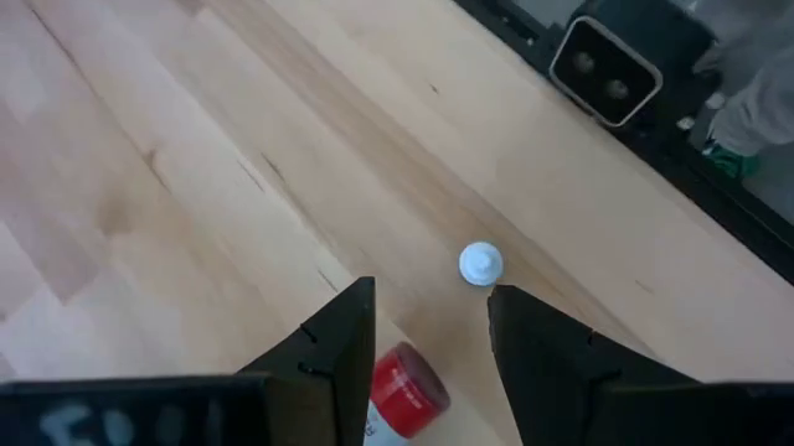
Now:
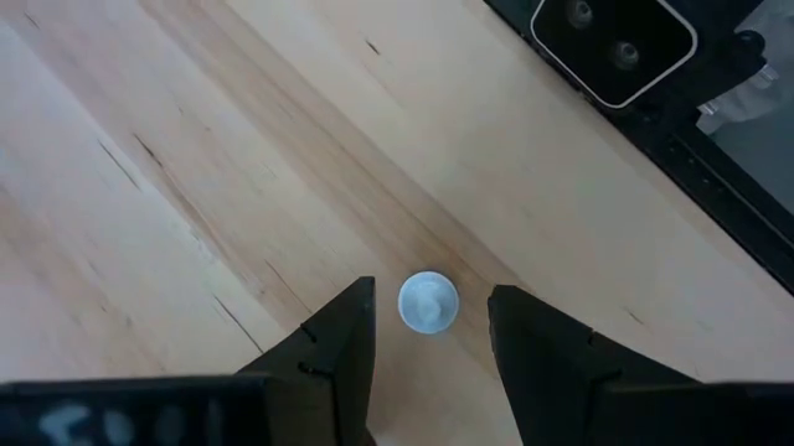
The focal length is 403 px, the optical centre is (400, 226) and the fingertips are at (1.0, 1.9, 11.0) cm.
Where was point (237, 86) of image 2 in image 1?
[334, 118]
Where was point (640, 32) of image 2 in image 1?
[625, 73]
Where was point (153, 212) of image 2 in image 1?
[274, 210]
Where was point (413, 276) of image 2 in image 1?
[470, 245]
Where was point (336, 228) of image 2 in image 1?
[408, 219]
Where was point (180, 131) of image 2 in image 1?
[294, 152]
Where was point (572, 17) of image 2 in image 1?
[578, 64]
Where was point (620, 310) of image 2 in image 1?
[634, 282]
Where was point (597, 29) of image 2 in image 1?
[596, 71]
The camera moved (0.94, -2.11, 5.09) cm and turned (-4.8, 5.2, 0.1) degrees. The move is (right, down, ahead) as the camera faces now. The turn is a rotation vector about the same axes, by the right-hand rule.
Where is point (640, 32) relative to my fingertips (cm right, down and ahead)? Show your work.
Same point in image 1: (625, 73)
Lens distortion: small
Corrected for the turn = (625, 73) rotated by (4.8, -5.2, -0.1) degrees = (586, 41)
Parallax in x = 586 − 640 = -54 px
Pixels from centre = 586 − 400 = 186 px
Depth = (focal length × move right − pixels from centre × move ahead) ÷ parallax = (403 × 0.94 − 186 × 5.09) ÷ (-54) = (378.82 − 946.74) ÷ (-54) = -567.92 ÷ (-54) = 10.5 cm
Right of the camera ≈ 6.4 cm
Down from the camera ≈ -5.1 cm
Offset = (right, down, depth) − fingertips = (6.4, -5.1, 10.5) − (1.0, 1.9, 11.0) = (5.4, -7.0, -0.5) cm
If I closed now, would that point be between the fingertips? no
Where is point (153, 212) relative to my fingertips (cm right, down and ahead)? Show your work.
Same point in image 1: (274, 210)
Lens distortion: small
Corrected for the turn = (274, 210) rotated by (4.8, -5.2, -0.1) degrees = (231, 175)
Parallax in x = 231 − 153 = 78 px
Pixels from centre = 231 − 400 = -169 px
Depth = (focal length × move right − pixels from centre × move ahead) ÷ parallax = (403 × 0.94 − (-169) × 5.09) ÷ 78 = (378.82 − (-860.21)) ÷ 78 = 1239.03 ÷ 78 = 15.9 cm
Right of the camera ≈ -9.9 cm
Down from the camera ≈ -0.6 cm
Offset = (right, down, depth) − fingertips = (-9.9, -0.6, 15.9) − (1.0, 1.9, 11.0) = (-10.9, -2.5, 4.9) cm
If I closed now, would that point be between the fingertips? no
